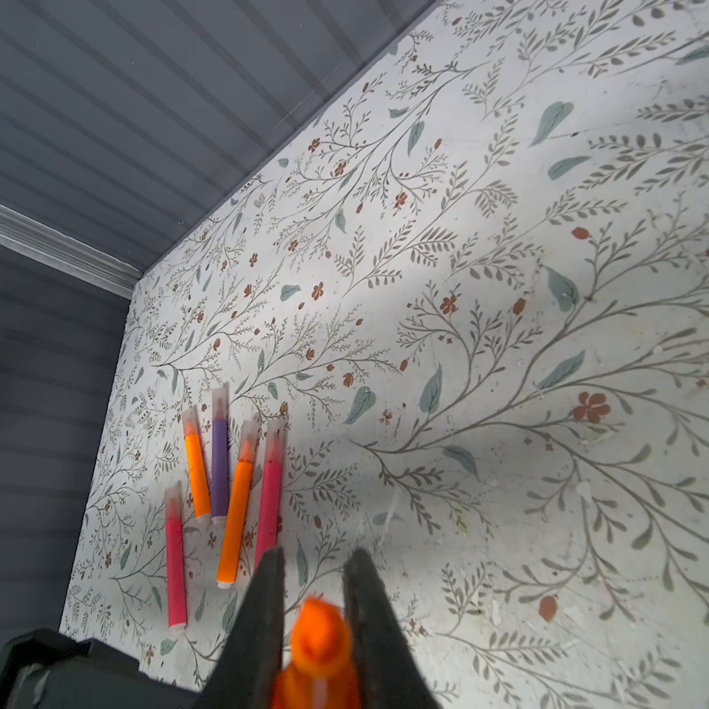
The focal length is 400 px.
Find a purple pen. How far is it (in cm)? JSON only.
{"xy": [222, 488], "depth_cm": 38.5}
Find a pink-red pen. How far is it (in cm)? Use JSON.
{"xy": [175, 537], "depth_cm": 41.3}
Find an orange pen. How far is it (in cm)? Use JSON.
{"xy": [250, 429], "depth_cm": 38.2}
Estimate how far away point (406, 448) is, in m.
0.269
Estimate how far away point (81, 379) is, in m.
0.724
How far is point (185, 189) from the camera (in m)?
0.653
